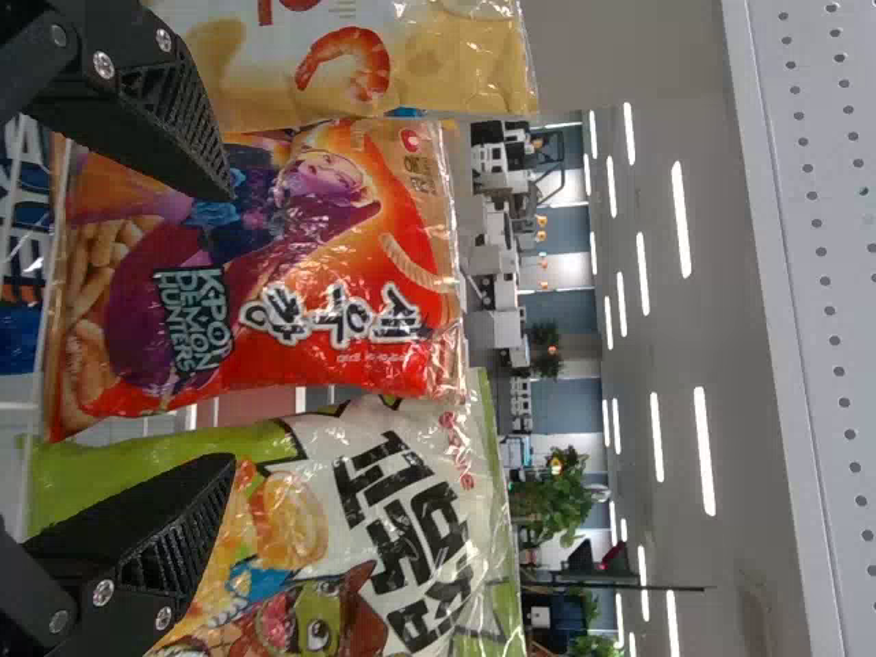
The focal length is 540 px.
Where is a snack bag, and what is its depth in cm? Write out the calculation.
Position in the image: (318, 279)
Edge pixels: (63, 295), (455, 252)
Size in the image = √((455 − 63)² + (295 − 252)²) = 394 px
Physical size ≈ 18.6 cm
Distance from the camera = focal length × physical size ÷ size in the image = 540 × 18.6 ÷ 394 = 25.5 cm
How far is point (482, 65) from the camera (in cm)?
25.7
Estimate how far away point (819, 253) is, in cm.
29.1
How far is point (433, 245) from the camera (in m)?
0.28
